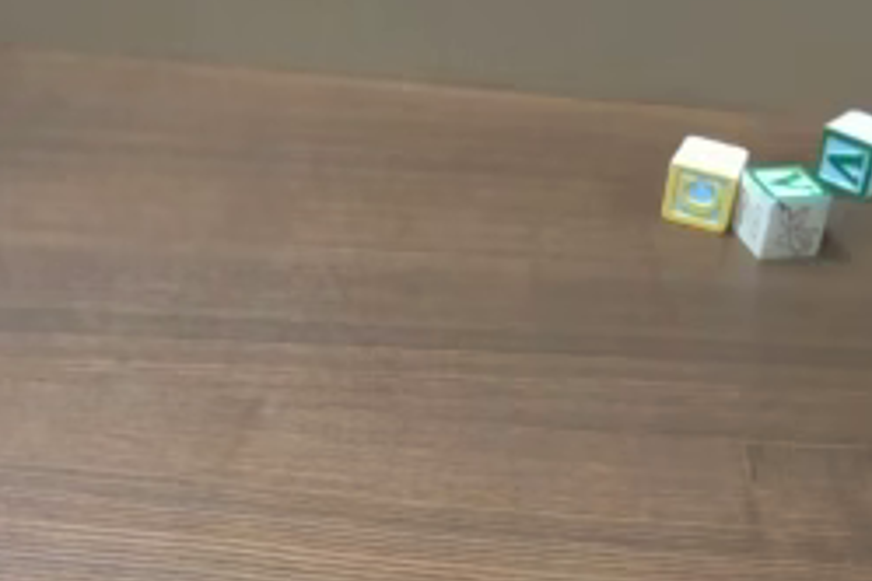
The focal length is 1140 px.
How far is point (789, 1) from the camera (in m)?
0.607
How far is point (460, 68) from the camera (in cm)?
63.4
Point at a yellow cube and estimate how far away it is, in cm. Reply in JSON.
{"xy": [705, 166], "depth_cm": 51.1}
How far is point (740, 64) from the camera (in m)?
0.627
